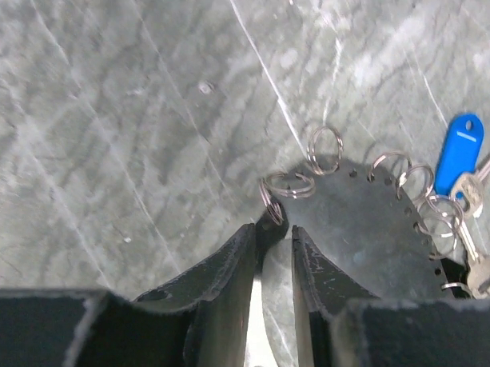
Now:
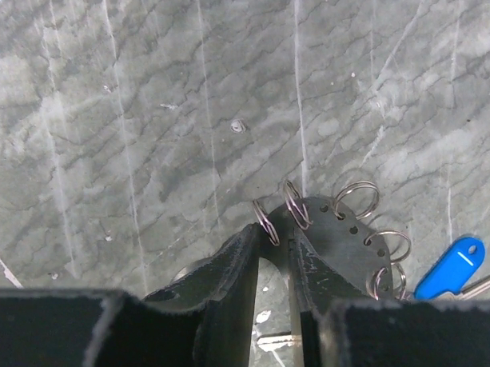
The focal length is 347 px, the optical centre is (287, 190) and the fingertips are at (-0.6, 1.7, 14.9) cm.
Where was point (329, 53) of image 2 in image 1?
out of view
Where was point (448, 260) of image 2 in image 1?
[451, 143]
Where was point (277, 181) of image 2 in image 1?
[262, 125]
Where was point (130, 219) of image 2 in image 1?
[141, 213]
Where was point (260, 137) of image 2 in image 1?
[230, 90]
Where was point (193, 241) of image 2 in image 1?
[207, 213]
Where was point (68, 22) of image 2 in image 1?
[13, 47]
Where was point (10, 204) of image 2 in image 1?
[24, 239]
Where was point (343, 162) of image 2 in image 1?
[315, 86]
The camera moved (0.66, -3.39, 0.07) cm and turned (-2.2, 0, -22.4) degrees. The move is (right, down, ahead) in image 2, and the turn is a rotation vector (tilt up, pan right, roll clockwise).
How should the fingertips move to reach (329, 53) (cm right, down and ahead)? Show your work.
In image 1: out of view, so can't triangulate
Depth ≈ 15.0 cm
Right of the camera = (x - centre x) * depth / focal length = (329 - 287) * 15.0 / 347 = 1.8 cm
Down from the camera = (y - centre y) * depth / focal length = (53 - 190) * 15.0 / 347 = -5.9 cm
From the fingertips = (right, down, depth) - fingertips = (1.8, -5.9, 15.0) - (-0.6, 1.7, 14.9) = (2.4, -7.6, 0.1) cm
Is that point where the fingertips would close? no
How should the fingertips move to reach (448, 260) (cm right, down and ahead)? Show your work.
In image 1: (451, 143)
Lens distortion: small
Corrected for the turn = (451, 143) rotated by (2.2, 0, 22.4) degrees = (459, 196)
Disparity in y = 196 - 260 = -64 px
Pixels from centre = 196 - 190 = 6 px
Depth = (focal length * move down - pixels from centre * move ahead) / disparity = (347 * (-3.39) - 6 * 0.07) / (-64) = (-1176.33 - 0.42) / (-64) = -1176.75 / (-64) = 18.4 cm
Right of the camera = (x - centre x) * depth / focal length = (448 - 287) * 18.4 / 347 = 8.5 cm
Down from the camera = (y - centre y) * depth / focal length = (260 - 190) * 18.4 / 347 = 3.7 cm
From the fingertips = (right, down, depth) - fingertips = (8.5, 3.7, 18.4) - (-0.6, 1.7, 14.9) = (9.1, 2.0, 3.5) cm
Is that point where the fingertips would close? no
